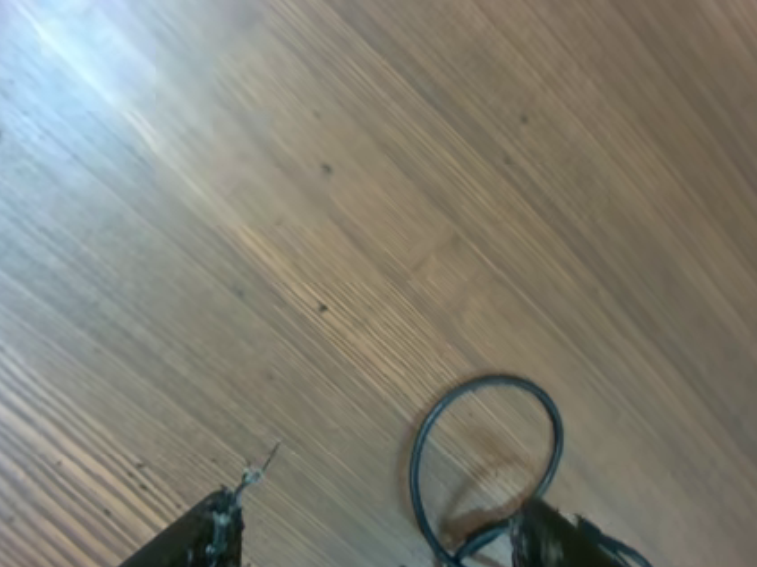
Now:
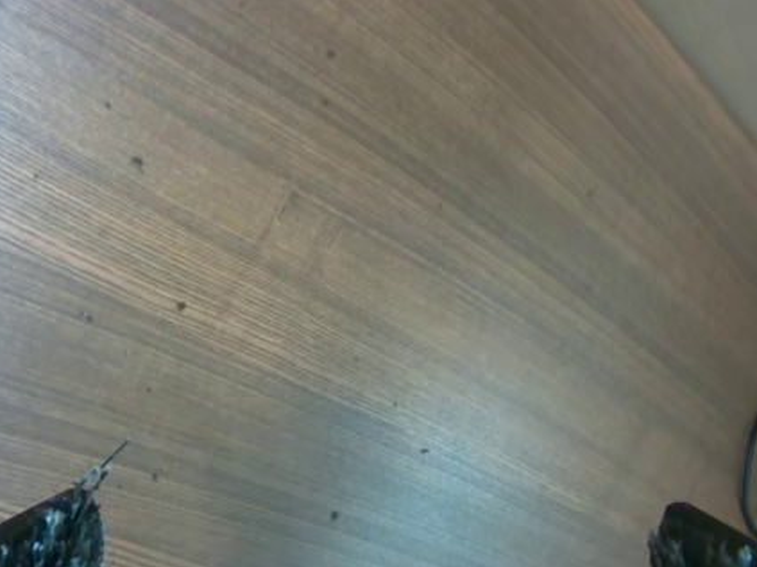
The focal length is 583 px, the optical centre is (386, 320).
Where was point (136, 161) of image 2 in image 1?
[325, 168]
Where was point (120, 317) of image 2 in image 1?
[267, 301]
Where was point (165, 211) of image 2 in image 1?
[336, 219]
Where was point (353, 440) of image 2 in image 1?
[444, 498]
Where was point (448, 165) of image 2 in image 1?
[613, 251]
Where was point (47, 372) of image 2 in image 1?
[189, 331]
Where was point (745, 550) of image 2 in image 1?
on the gripper
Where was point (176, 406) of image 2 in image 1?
[287, 401]
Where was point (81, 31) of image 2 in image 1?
[316, 50]
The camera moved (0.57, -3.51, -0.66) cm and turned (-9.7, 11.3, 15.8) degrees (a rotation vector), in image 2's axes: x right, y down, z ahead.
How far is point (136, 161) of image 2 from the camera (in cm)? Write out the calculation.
Same point in image 1: (325, 168)
Lens distortion: small
Without the rotation = (325, 168) rotated by (9.7, -11.3, -15.8) degrees = (139, 89)
Shift in y = 89 - 161 = -72 px
Pixels from centre = 89 - 320 = -231 px
Depth = (focal length × move down - pixels from centre × move ahead) / shift = (583 × (-3.51) - (-231) × (-0.66)) / (-72) = (-2046.33 - 152.46) / (-72) = -2198.79 / (-72) = 30.5 cm
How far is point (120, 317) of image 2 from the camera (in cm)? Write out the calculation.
Same point in image 1: (267, 301)
Lens distortion: small
Without the rotation = (267, 301) rotated by (9.7, -11.3, -15.8) degrees = (124, 250)
Shift in y = 250 - 317 = -67 px
Pixels from centre = 250 - 320 = -70 px
Depth = (focal length × move down - pixels from centre × move ahead) / shift = (583 × (-3.51) - (-70) × (-0.66)) / (-67) = (-2046.33 - 46.2) / (-67) = -2092.53 / (-67) = 31.2 cm
